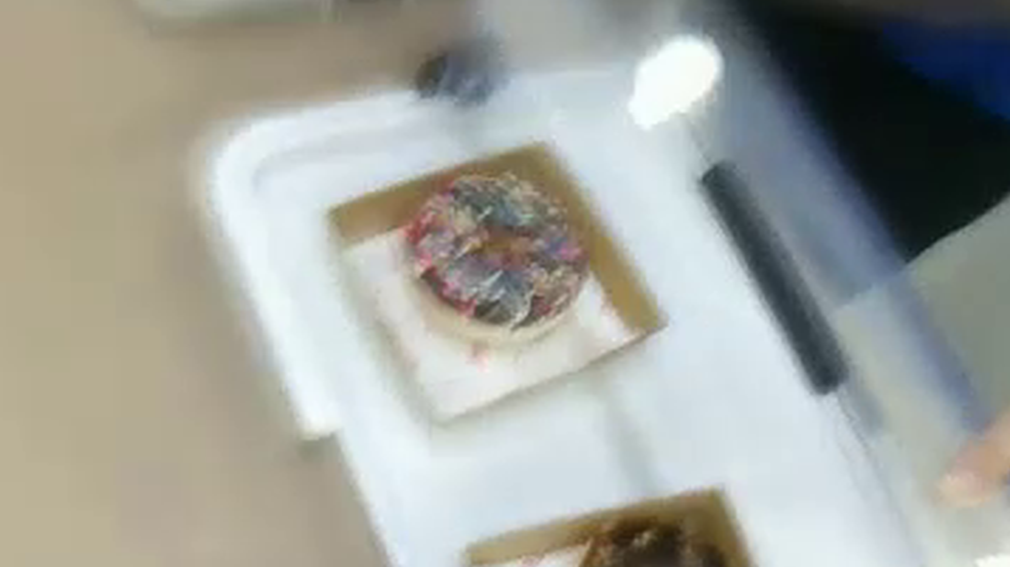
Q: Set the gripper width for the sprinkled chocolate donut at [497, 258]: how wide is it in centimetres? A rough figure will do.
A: about 9 cm
